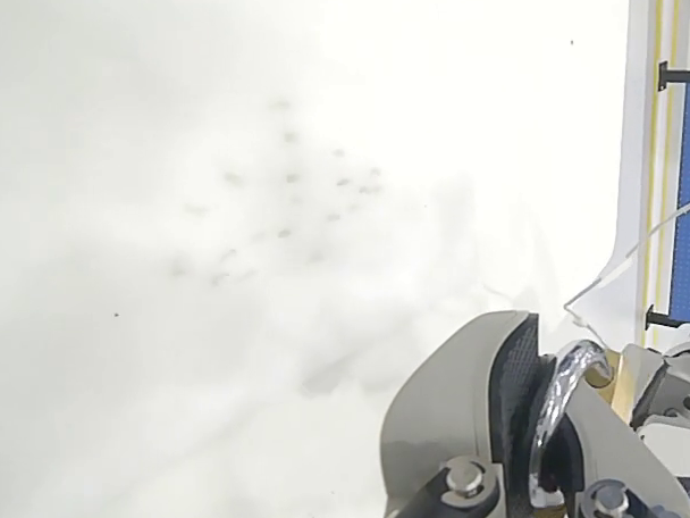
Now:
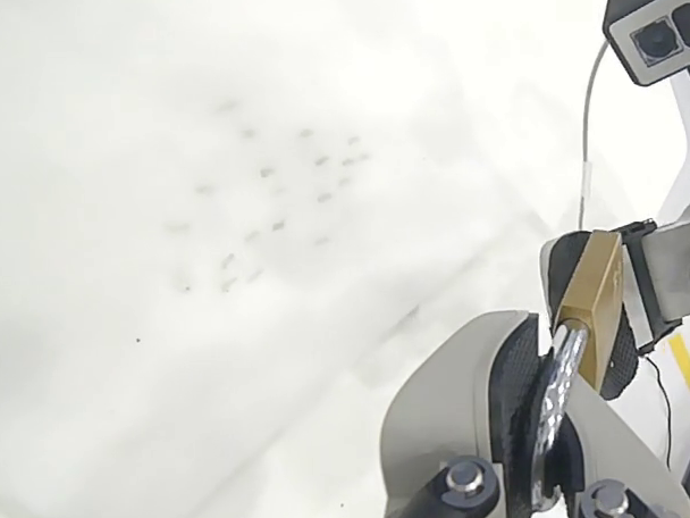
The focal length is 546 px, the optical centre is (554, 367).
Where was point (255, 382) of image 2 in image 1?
[211, 383]
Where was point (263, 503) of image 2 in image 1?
[174, 510]
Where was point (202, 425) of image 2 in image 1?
[146, 417]
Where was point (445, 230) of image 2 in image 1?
[418, 274]
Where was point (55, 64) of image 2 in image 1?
[142, 8]
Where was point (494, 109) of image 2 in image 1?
[489, 177]
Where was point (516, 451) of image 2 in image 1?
on the gripper
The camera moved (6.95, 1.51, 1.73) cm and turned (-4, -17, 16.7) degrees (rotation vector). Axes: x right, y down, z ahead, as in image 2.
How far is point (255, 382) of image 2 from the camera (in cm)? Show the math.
Match in image 1: (211, 383)
Lens distortion: too large to triangulate
Depth by eye ≈ 25.1 cm
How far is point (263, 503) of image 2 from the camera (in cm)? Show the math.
Match in image 1: (174, 510)
Lens distortion: too large to triangulate
Depth by eye ≈ 25.7 cm
